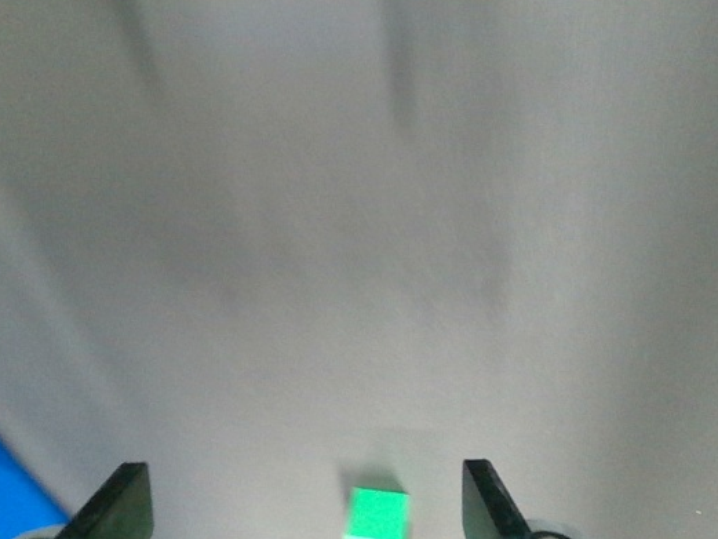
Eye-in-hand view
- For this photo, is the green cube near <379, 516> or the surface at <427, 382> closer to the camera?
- the surface at <427, 382>
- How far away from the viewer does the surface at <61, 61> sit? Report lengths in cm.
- 21.0cm
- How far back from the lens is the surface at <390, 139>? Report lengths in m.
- 0.209m
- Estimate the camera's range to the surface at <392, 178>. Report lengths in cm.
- 21.8cm
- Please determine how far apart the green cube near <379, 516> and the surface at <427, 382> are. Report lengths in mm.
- 111mm
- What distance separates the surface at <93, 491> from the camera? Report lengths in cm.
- 40.1cm
